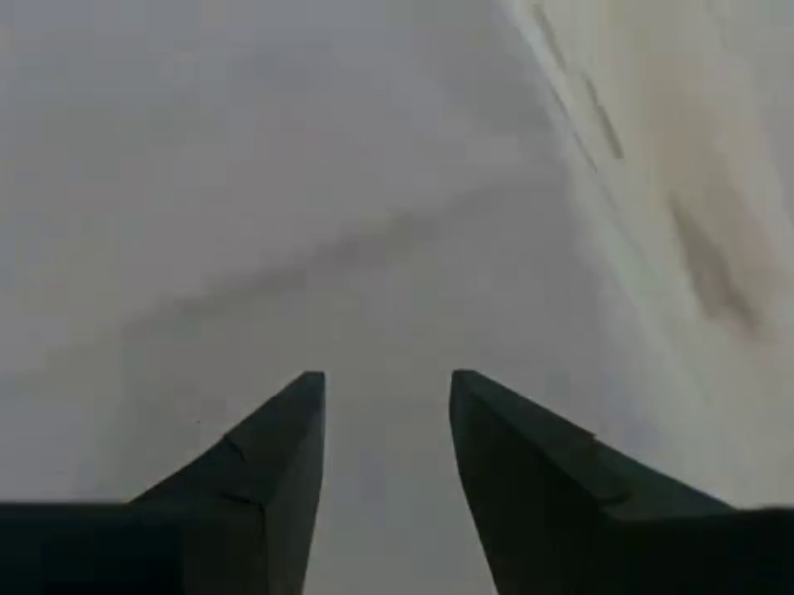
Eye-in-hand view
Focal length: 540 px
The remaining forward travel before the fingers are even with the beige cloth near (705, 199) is 6 centimeters.
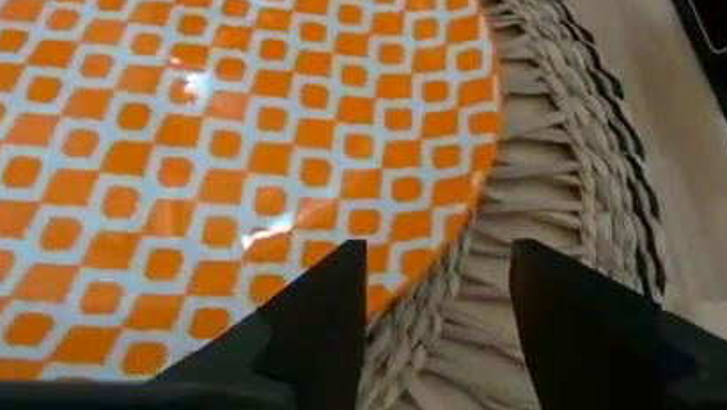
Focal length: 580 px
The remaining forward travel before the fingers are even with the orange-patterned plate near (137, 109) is 8 centimeters.
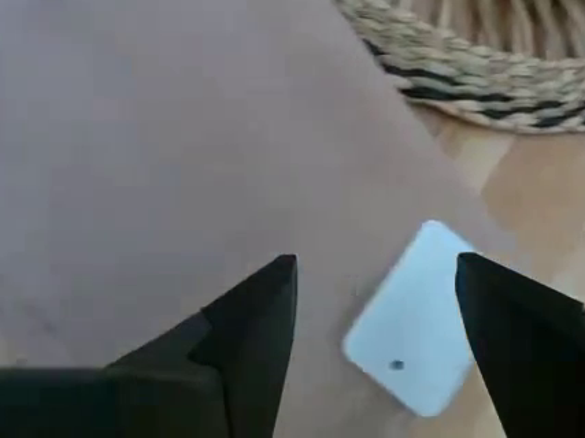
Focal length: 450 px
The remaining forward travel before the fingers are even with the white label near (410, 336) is 2 centimeters.
